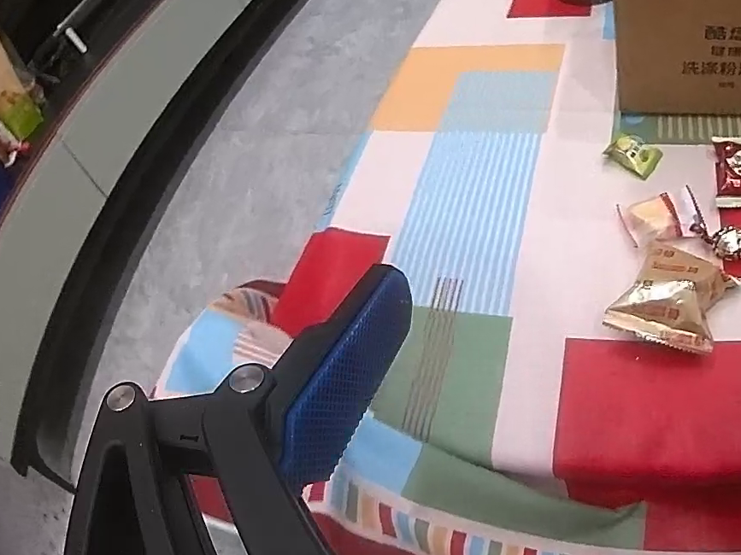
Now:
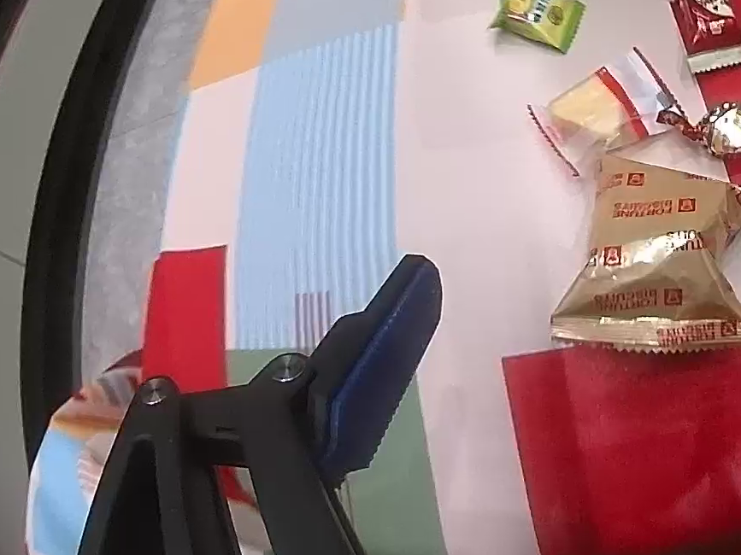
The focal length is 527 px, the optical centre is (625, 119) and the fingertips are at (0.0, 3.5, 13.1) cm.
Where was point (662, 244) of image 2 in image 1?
[674, 284]
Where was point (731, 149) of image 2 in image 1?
[727, 253]
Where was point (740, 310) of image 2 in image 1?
[709, 335]
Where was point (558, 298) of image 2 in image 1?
[611, 301]
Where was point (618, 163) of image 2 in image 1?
[661, 245]
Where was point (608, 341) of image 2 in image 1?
[633, 330]
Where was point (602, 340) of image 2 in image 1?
[629, 328]
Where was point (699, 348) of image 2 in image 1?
[681, 348]
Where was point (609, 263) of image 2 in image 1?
[644, 288]
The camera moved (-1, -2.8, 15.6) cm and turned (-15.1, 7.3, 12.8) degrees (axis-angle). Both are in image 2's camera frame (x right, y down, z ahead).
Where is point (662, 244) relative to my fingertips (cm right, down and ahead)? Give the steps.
Same point in image 1: (674, 284)
Lens distortion: small
With the camera's turn undone = (674, 284) rotated by (15.1, -7.3, -12.8) degrees = (625, 134)
Disparity in y = 134 - 244 = -110 px
Pixels from centre = 134 - 119 = 15 px
Depth = (focal length * move down - pixels from centre * move ahead) / disparity = (527 * (-2.8) - 15 * 15.6) / (-110) = (-1475.6 - 234) / (-110) = -1709.6 / (-110) = 15.5 cm
Right of the camera = (x - centre x) * depth / focal length = (662 - 625) * 15.5 / 527 = 1.1 cm
Down from the camera = (y - centre y) * depth / focal length = (244 - 119) * 15.5 / 527 = 3.7 cm
From the fingertips = (right, down, depth) - fingertips = (1.1, 3.7, 15.5) - (0.0, 3.5, 13.1) = (1.1, 0.2, 2.4) cm
Would the fingertips close on that exact spot? no
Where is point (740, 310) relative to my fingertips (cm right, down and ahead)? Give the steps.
Same point in image 1: (709, 335)
Lens distortion: large, but it has little effect on this depth
With the camera's turn undone = (709, 335) rotated by (15.1, -7.3, -12.8) degrees = (665, 170)
Disparity in y = 170 - 310 = -140 px
Pixels from centre = 170 - 119 = 51 px
Depth = (focal length * move down - pixels from centre * move ahead) / disparity = (527 * (-2.8) - 51 * 15.6) / (-140) = (-1475.6 - 795.6) / (-140) = -2271.2 / (-140) = 16.2 cm
Right of the camera ~ 3.8 cm
Down from the camera ~ 6.3 cm
From the fingertips = (right, down, depth) - fingertips = (3.8, 6.3, 16.2) - (0.0, 3.5, 13.1) = (3.8, 2.8, 3.1) cm
Would the fingertips close on that exact spot? no
